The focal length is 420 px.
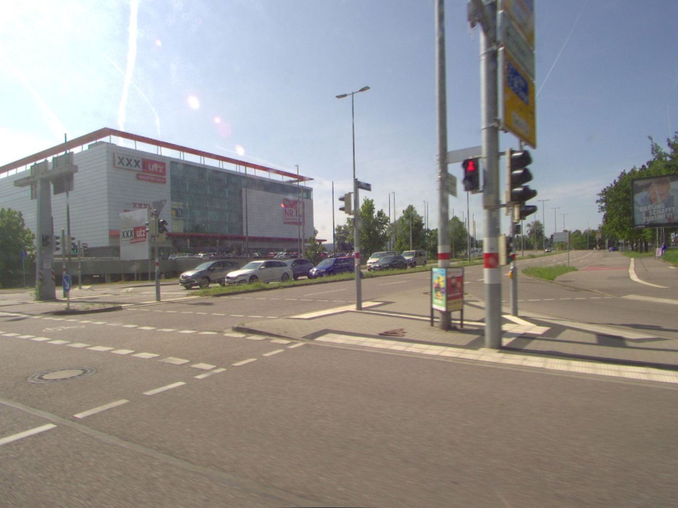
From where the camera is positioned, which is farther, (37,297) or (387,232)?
(387,232)

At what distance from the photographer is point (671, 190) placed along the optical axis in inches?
944

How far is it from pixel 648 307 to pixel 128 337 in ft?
47.6

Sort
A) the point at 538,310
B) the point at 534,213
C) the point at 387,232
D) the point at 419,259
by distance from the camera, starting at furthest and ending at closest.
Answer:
the point at 387,232 > the point at 419,259 > the point at 538,310 > the point at 534,213

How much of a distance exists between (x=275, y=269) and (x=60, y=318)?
44.9ft

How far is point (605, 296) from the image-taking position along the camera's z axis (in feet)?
53.1

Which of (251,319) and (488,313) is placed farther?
(488,313)

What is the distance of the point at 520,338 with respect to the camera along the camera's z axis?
798 cm

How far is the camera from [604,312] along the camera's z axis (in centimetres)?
1178

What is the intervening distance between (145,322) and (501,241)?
340 inches

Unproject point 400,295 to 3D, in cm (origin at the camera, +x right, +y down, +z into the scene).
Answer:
(220, 143, 1499)

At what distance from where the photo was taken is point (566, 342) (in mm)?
7563

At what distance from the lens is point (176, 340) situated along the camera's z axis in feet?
25.7

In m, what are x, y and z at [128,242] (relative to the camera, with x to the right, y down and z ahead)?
(-19.16, -0.98, 37.28)

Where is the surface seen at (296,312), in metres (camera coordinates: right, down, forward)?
(-1.18, 1.57, 11.51)

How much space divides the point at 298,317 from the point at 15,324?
293 inches

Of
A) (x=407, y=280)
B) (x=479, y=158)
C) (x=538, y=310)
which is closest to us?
(x=479, y=158)

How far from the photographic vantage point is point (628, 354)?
6.67 m

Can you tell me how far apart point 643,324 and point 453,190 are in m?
5.25

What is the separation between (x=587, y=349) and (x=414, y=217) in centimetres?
7298

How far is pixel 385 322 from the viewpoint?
31.5 ft

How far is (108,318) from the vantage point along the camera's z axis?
11.5 m

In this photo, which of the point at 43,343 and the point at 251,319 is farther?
the point at 251,319
